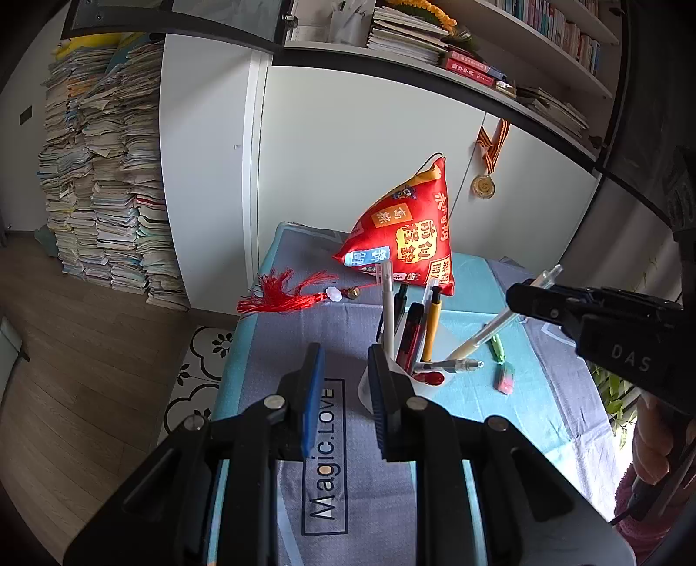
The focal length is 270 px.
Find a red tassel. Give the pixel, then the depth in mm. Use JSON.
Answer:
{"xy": [283, 298], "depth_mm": 340}

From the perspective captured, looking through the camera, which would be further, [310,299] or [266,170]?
[266,170]

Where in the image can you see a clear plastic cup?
[365,387]

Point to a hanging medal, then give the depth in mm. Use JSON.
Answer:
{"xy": [482, 185], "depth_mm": 614}

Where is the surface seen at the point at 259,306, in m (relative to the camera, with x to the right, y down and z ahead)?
(-0.113, 0.028, 0.322)

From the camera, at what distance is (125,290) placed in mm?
873

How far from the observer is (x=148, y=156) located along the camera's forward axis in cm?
53.4

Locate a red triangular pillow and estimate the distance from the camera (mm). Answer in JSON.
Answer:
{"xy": [407, 242], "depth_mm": 335}

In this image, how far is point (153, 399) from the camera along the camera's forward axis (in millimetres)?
612

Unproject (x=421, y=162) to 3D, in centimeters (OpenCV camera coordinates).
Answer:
(17.8, -30.1, 59.4)

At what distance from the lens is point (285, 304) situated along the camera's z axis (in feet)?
1.08

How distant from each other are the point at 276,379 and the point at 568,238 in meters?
1.04

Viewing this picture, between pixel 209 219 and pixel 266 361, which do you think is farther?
pixel 209 219

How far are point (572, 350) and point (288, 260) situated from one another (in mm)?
549

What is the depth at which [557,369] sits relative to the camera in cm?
32.7

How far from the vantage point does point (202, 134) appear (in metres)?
0.46

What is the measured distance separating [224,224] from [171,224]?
0.17 meters

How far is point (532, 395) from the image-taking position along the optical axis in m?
0.29

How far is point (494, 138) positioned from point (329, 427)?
71.0cm

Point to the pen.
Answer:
[482,340]

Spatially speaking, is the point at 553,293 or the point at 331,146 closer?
the point at 553,293

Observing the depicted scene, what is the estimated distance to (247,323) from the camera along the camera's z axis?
0.30 m

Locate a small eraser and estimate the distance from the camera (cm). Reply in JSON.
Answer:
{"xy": [503, 377], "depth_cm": 29.6}
